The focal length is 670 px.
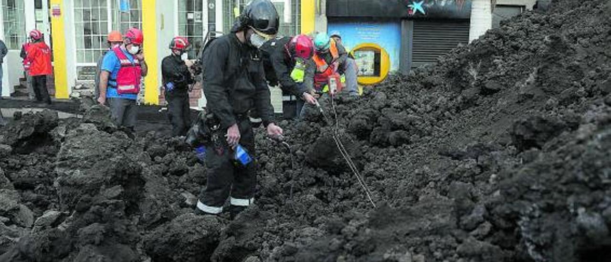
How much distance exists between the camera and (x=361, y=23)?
52.5ft

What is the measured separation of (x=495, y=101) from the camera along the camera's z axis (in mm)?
5969

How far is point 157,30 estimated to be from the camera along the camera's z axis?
16.3 meters

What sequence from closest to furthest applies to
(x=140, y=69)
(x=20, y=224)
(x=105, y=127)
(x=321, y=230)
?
(x=321, y=230)
(x=20, y=224)
(x=105, y=127)
(x=140, y=69)

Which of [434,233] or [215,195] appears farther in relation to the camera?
[215,195]

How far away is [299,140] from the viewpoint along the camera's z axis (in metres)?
7.83

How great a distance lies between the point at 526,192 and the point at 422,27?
14177 millimetres

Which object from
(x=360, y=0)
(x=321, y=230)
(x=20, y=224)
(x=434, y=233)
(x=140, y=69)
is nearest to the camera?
(x=434, y=233)

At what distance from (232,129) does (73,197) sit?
4.42 feet

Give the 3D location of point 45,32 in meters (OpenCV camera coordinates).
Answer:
(-6.79, -2.56, 17.52)

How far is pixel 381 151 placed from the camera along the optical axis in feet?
21.0

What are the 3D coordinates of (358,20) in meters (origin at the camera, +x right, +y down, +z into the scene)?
(1.26, -2.63, 15.98)

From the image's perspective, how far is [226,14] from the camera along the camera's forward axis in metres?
16.6

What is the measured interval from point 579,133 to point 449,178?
51.1 inches

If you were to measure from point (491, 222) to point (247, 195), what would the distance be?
11.1 feet

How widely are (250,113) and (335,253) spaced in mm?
3183

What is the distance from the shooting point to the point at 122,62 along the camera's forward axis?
917cm

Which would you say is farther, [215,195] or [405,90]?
[405,90]

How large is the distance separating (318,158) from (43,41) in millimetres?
11925

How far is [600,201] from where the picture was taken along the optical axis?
218 centimetres

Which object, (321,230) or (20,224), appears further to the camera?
(20,224)

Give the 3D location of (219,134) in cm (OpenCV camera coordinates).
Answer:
(-71, 3, 550)

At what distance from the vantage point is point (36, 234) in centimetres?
428
